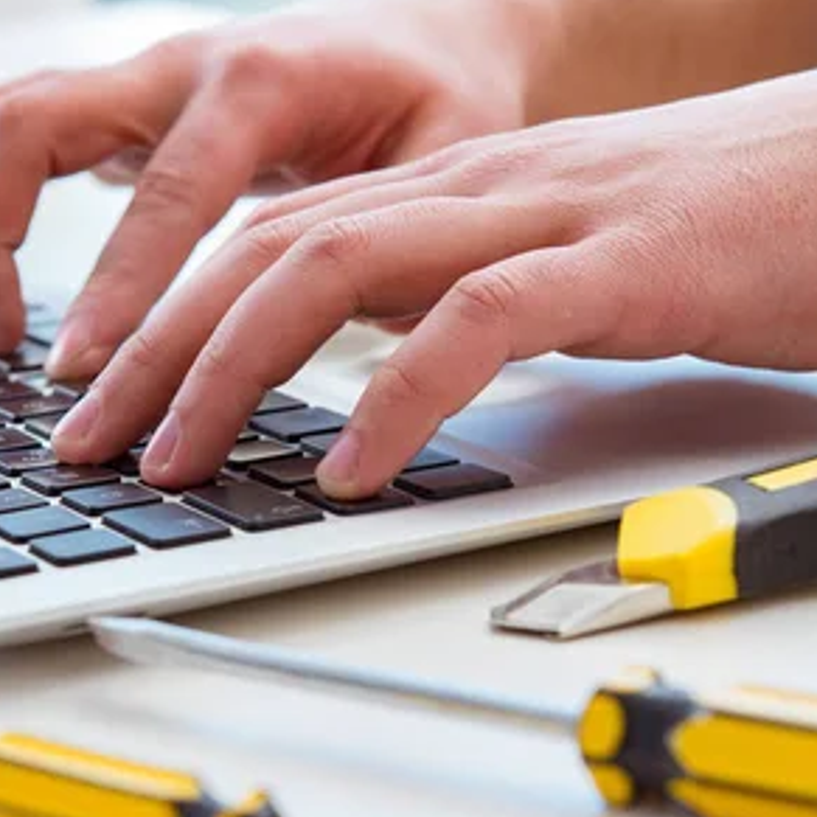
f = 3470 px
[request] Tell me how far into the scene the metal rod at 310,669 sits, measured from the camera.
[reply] The depth is 69.5 cm.
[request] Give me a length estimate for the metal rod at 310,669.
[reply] 10.1 cm.
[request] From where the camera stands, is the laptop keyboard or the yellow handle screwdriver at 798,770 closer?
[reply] It looks like the yellow handle screwdriver is nearer.
